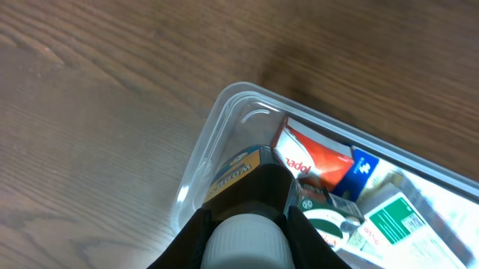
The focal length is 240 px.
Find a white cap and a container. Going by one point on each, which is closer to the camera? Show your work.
White cap: at (247, 245), depth ≈ 7.0 cm
Container: at (250, 110), depth ≈ 26.7 cm
Depths: 7.0 < 26.7
Closer to the camera: white cap
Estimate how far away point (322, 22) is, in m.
0.248
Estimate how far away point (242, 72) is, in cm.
26.3
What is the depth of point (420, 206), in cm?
23.2
